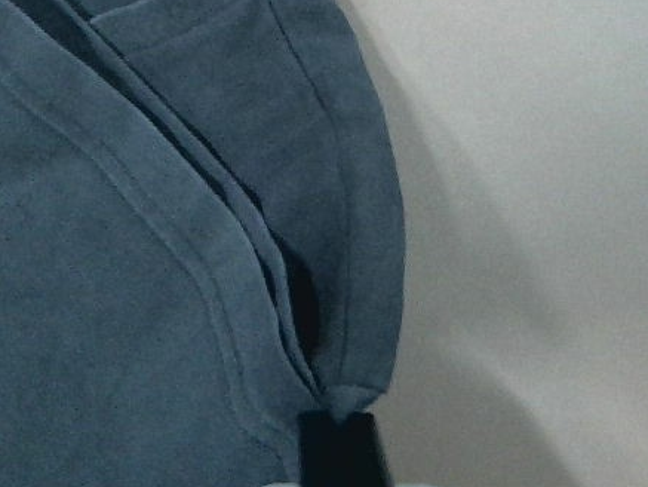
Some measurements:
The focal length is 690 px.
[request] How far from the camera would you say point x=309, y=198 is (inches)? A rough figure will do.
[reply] Its depth is about 8 inches.
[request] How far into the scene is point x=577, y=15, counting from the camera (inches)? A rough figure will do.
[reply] Close to 8 inches.
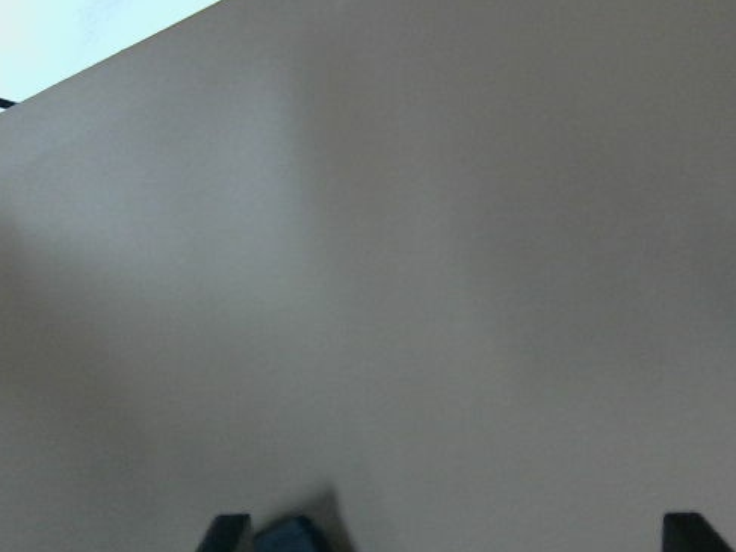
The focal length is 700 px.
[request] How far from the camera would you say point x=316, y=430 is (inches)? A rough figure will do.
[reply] Its depth is about 10 inches.
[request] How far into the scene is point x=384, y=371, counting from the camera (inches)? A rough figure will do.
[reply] Close to 10 inches.
